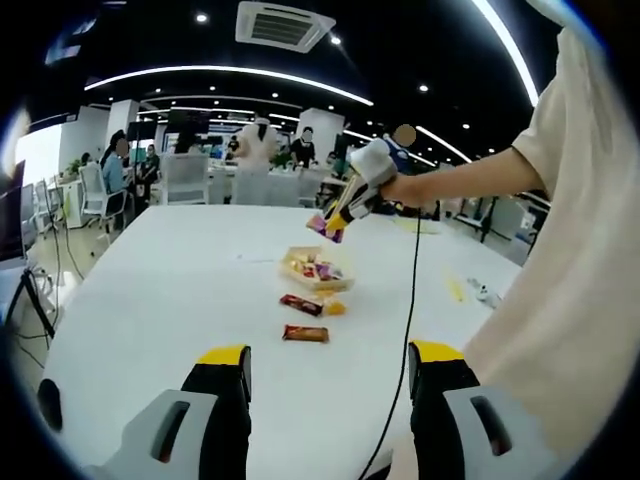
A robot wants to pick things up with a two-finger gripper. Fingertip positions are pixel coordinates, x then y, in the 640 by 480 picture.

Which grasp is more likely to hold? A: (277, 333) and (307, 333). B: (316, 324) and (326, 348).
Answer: B

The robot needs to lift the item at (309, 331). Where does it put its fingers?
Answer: [[302, 349], [307, 323]]

